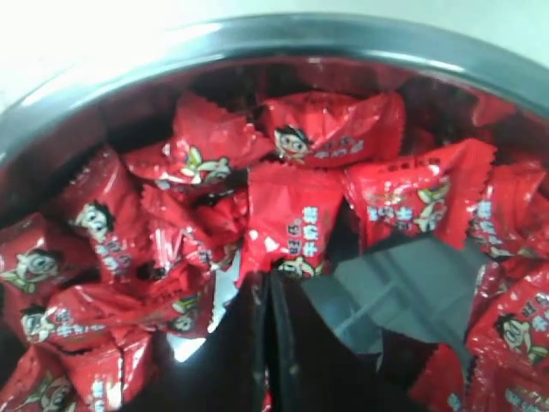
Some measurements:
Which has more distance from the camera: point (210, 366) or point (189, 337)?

Point (189, 337) is the farther one.

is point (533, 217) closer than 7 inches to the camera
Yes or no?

yes

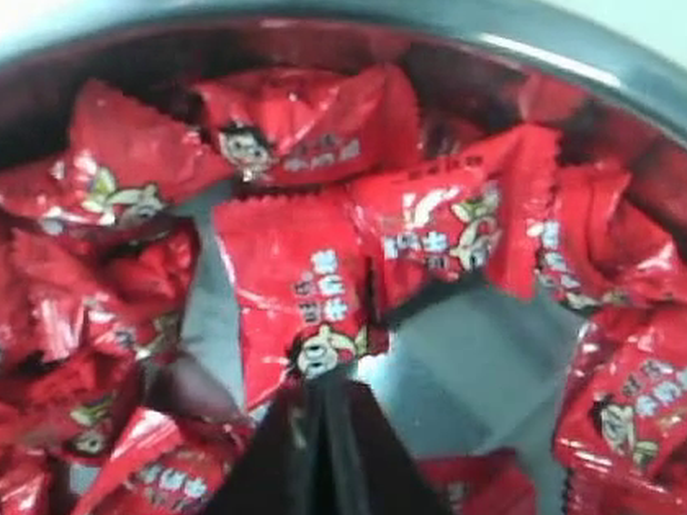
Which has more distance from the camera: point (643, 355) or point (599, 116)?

Point (643, 355) is the farther one.

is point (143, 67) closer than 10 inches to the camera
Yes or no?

yes

